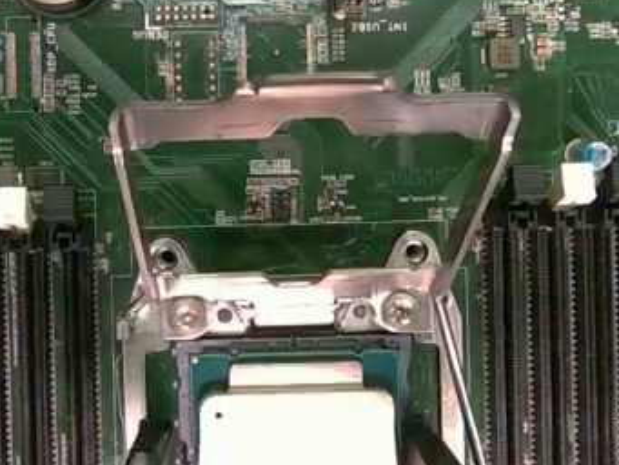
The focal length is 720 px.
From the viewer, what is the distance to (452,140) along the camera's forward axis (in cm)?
16.7

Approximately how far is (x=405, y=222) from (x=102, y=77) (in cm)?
7.5

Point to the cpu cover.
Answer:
(314, 113)

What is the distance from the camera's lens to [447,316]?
0.163 meters

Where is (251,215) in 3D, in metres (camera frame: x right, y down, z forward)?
(-0.013, -0.004, 0.161)

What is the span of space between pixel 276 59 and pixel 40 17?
5.4 centimetres

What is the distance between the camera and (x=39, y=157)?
0.156 metres

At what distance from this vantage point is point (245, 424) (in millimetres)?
152

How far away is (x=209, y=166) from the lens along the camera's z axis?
0.159 metres

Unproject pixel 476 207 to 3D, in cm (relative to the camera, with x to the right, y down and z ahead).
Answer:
(3.7, -0.6, 16.5)

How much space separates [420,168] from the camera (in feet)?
0.539

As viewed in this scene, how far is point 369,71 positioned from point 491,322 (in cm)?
6.2

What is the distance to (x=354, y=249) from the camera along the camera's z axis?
164mm

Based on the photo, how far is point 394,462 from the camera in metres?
0.150

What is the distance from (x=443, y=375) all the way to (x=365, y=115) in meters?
0.060
